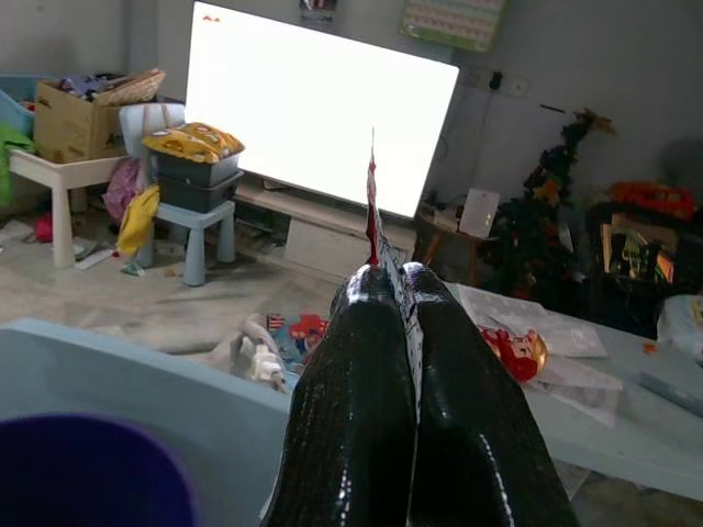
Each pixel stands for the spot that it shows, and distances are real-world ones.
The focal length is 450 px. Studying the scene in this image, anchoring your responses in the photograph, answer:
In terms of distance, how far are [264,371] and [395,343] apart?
966mm

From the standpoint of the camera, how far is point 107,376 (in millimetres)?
467

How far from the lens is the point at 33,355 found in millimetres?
470

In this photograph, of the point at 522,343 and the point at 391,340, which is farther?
the point at 522,343

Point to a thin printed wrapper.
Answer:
(372, 208)

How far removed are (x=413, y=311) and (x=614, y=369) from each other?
1.146 meters

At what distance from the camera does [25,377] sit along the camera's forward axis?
47.6 cm

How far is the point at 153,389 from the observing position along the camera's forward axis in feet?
1.521

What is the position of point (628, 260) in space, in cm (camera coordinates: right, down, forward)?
(96.8, 1.8, 154.9)

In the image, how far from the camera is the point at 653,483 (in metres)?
0.786

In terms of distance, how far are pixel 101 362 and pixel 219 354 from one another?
101.4cm

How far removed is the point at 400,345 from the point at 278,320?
4.308 ft

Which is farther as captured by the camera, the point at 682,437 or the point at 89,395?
the point at 682,437

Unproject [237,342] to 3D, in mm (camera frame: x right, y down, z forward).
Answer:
(-340, 260, 1343)

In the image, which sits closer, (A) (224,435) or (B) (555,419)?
(A) (224,435)

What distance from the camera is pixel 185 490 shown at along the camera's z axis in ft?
1.327

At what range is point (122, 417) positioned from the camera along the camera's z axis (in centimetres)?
47.3

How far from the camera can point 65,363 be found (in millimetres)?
469
